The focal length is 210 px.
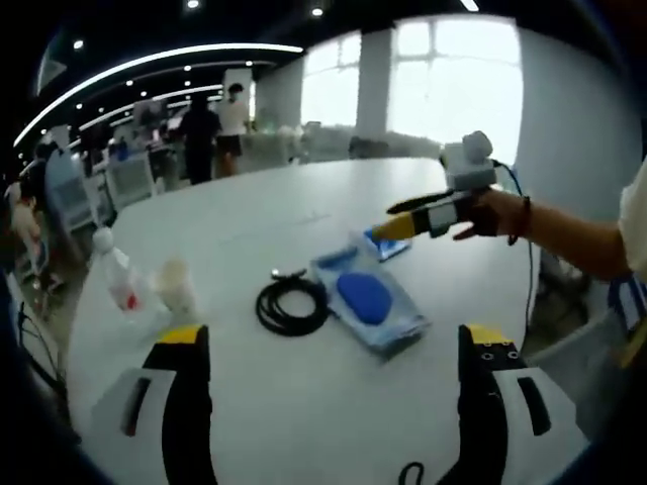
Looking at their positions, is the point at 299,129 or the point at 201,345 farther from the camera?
the point at 299,129

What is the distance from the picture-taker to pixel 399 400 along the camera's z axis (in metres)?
0.189

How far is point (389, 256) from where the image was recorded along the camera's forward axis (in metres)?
0.435

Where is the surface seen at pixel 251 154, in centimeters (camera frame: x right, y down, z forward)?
(-73.5, -75.8, 176.0)

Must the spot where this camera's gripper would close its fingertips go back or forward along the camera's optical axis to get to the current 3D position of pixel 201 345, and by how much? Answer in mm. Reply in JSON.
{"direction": "back", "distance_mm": 48}

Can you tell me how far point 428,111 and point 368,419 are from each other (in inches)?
106.98

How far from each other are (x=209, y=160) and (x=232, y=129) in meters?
0.517

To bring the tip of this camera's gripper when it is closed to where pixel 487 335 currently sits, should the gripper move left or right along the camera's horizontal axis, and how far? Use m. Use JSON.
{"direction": "right", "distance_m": 0.081}

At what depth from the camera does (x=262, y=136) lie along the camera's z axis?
1.706 meters

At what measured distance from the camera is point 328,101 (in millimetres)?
3323

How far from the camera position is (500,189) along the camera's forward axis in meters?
1.216

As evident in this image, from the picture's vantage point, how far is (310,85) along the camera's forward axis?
3522mm

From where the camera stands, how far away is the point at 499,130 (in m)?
1.420

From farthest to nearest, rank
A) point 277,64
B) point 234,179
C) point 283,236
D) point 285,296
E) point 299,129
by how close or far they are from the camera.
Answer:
point 277,64
point 299,129
point 234,179
point 283,236
point 285,296

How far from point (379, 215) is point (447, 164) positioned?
1.253 ft

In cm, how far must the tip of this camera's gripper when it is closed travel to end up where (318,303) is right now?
19.6

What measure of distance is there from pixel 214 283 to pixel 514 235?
1.559ft

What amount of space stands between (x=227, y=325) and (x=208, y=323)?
0.033 metres

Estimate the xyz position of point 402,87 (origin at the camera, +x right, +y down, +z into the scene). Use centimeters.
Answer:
(90.7, -191.1, 214.2)

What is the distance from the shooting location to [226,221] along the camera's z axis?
0.541 metres

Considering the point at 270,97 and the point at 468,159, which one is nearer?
the point at 468,159

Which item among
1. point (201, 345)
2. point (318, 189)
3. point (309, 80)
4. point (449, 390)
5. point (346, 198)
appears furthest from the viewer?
point (309, 80)

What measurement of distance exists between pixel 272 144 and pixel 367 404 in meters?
1.973

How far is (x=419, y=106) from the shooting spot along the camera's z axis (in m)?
2.086

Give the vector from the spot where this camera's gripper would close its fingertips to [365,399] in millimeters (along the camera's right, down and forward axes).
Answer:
(41, 137, 69)

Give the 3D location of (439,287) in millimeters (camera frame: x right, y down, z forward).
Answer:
(202, 95, 361)

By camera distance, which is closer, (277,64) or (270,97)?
(277,64)
